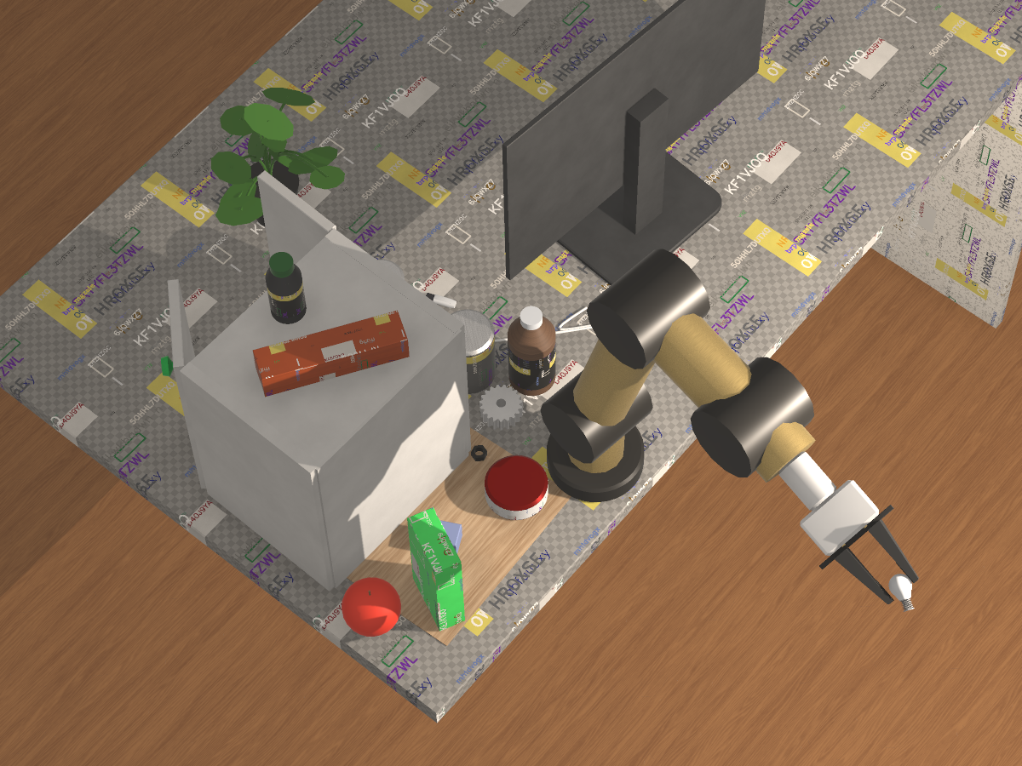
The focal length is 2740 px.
Q: how far is the monitor seen at (620, 139) from the spot at pixel (198, 545) in real life
1: 7 ft 2: 2 ft 3: 4 ft
A: 3
Q: How far off is the bottle seen at (285, 288) from whoever took this picture?
1: 20 ft 2: 11 ft
A: 2
Q: How far from the camera would you say the bulb seen at (902, 590) is?
1: 18 ft 2: 31 ft 3: 6 ft 4: 11 ft
A: 4
